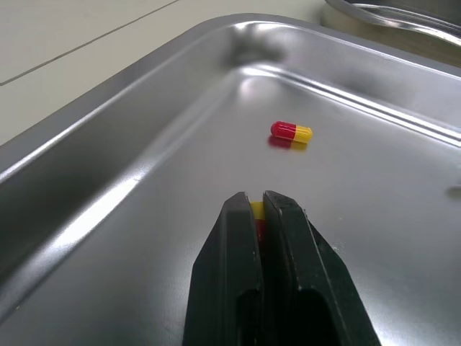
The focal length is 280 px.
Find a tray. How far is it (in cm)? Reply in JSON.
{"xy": [130, 172], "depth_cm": 10.9}
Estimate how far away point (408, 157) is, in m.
0.130
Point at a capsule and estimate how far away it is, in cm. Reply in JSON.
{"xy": [284, 130], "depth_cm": 12.7}
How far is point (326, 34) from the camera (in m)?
0.148
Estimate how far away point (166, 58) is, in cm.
12.1
